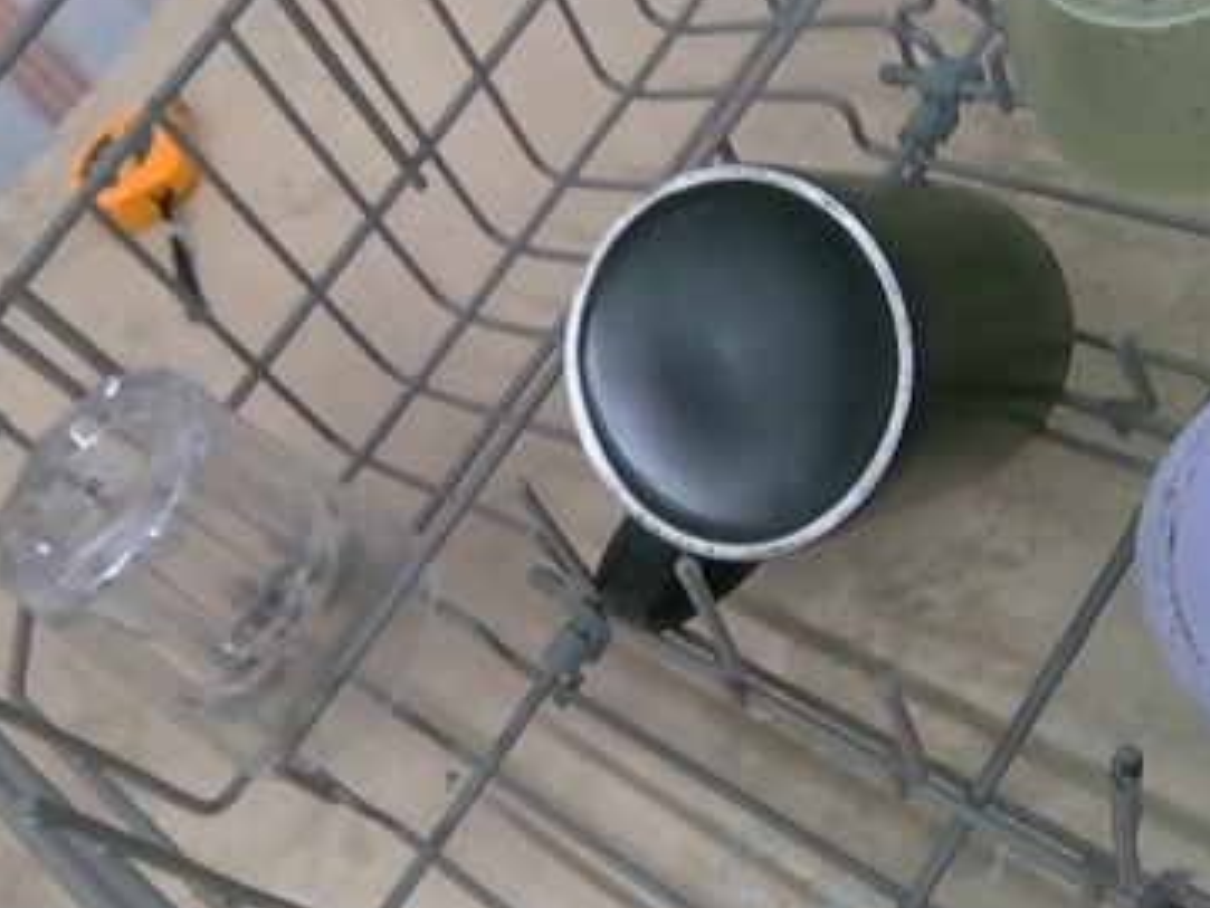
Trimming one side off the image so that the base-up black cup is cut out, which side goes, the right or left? Right.
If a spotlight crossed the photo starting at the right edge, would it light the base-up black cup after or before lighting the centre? Before.
